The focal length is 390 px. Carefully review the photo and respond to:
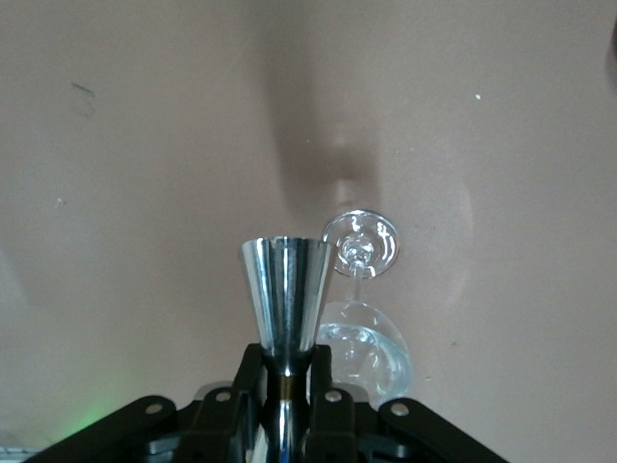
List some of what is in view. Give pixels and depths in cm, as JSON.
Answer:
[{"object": "jigger", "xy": [285, 288], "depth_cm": 13.7}]

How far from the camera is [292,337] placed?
0.461 feet

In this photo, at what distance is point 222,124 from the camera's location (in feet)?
1.028

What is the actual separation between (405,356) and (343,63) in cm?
20.0

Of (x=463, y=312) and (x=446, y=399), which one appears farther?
(x=446, y=399)

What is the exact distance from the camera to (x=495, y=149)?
28.6 centimetres

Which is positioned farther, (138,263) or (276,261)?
(138,263)

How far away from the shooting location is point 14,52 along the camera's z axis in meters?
0.313

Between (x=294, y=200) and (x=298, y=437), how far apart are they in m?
0.224

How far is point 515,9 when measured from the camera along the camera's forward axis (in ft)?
0.795

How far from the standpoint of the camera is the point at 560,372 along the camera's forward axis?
379 millimetres

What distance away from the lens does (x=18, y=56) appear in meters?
0.314

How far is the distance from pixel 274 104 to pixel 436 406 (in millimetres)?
366

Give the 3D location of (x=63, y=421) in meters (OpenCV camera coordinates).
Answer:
(-0.375, 0.291, 0.591)

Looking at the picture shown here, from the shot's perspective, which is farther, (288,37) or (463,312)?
(463,312)

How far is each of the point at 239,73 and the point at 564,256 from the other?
0.300 meters

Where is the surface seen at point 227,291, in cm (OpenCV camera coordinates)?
(-8.4, 6.2, 40.2)

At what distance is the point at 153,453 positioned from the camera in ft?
0.348
